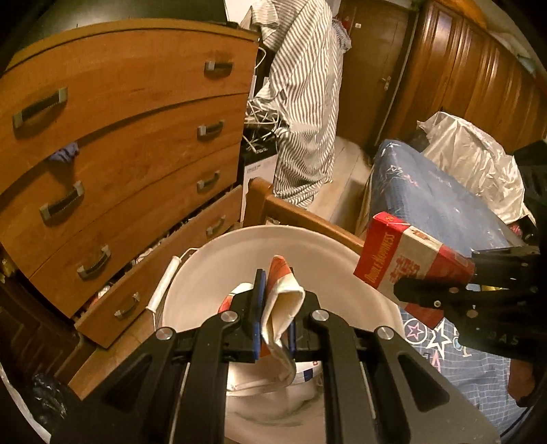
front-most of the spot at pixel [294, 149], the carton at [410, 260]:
carton at [410, 260]
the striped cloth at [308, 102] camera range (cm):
98.2
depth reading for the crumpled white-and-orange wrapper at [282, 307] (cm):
7.9
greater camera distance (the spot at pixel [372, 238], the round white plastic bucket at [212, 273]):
round white plastic bucket at [212, 273]
